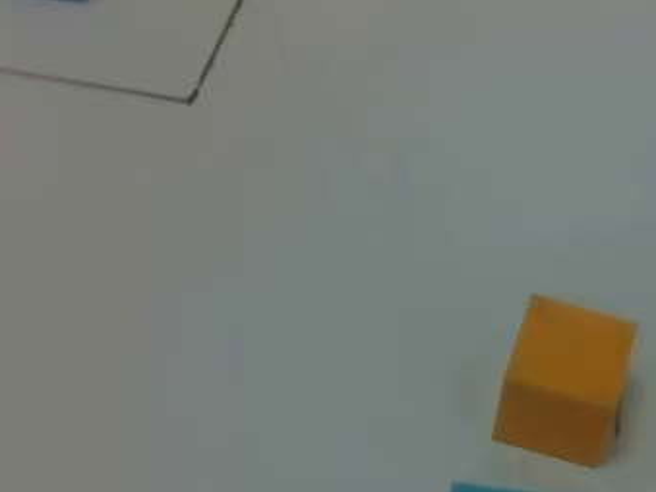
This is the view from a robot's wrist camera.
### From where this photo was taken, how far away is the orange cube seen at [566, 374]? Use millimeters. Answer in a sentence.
The distance between the lens and the orange cube seen at [566, 374] is 402 millimeters.

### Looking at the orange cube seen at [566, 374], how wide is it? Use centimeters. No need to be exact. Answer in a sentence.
Edge to edge, the orange cube seen at [566, 374] spans 4 centimeters.

